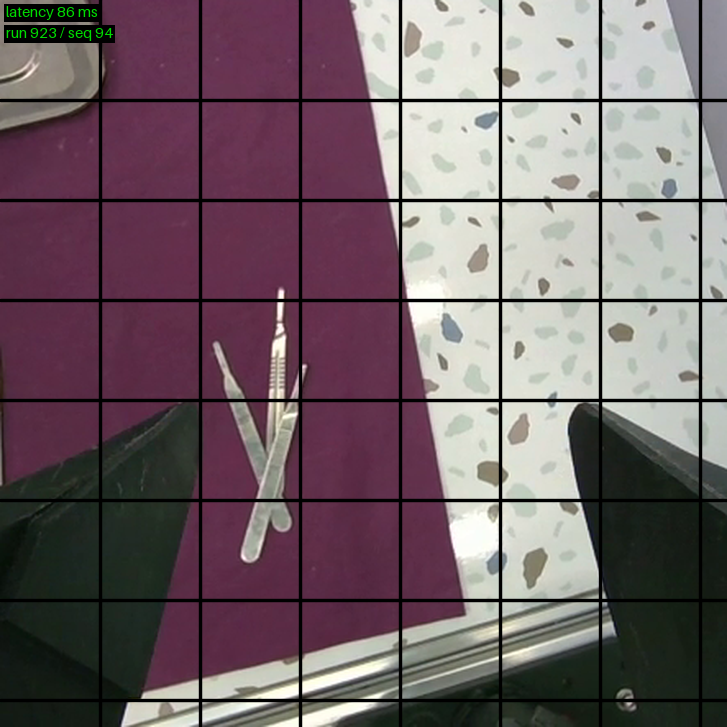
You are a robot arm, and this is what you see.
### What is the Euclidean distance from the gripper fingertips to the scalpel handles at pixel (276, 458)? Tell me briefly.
It's 269 mm.

